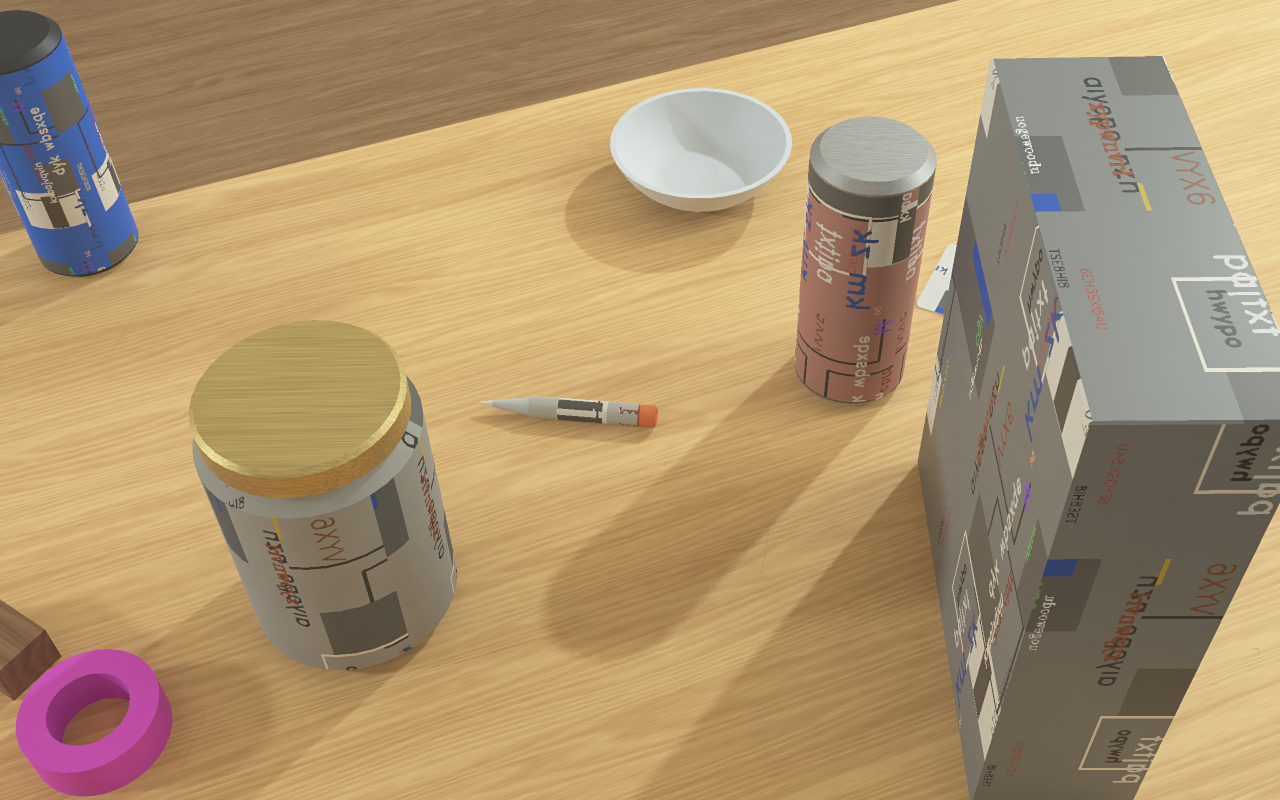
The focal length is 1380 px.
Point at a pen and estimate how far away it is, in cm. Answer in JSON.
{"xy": [580, 410], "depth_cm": 65.3}
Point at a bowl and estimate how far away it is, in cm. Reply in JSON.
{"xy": [701, 148], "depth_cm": 79.6}
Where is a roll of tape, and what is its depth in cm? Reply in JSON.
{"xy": [105, 754], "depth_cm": 52.6}
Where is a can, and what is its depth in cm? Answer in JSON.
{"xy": [57, 153], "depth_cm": 68.3}
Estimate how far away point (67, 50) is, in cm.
67.2
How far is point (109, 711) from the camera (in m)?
0.561
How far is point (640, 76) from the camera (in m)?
2.450
